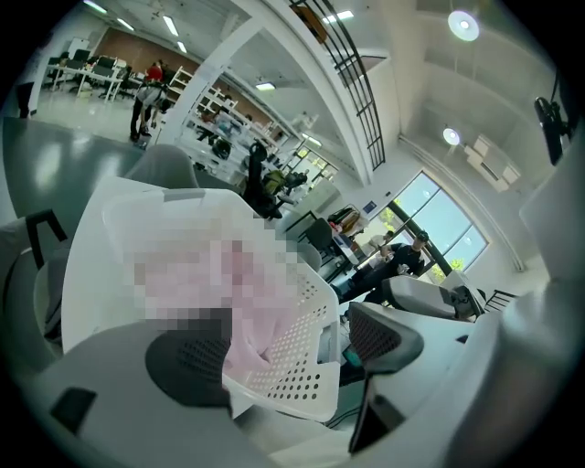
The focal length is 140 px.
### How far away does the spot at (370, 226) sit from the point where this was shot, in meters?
4.788

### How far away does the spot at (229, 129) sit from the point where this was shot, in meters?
1.774

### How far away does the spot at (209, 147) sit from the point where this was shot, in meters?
2.164

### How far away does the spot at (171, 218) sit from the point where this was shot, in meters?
0.196

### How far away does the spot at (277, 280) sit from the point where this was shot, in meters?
0.333

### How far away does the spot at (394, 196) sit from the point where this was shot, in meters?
4.267

